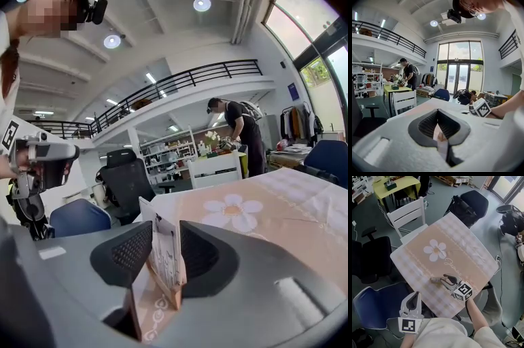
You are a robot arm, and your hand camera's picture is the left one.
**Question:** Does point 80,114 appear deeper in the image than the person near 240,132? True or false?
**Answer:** True

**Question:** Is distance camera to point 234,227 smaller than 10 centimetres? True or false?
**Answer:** False

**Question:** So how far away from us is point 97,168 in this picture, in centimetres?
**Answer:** 493.7 centimetres

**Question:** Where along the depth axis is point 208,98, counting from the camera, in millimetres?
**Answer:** 2620 millimetres

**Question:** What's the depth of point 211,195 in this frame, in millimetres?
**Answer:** 387 millimetres

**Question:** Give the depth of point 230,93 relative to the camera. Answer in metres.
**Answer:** 2.367 metres

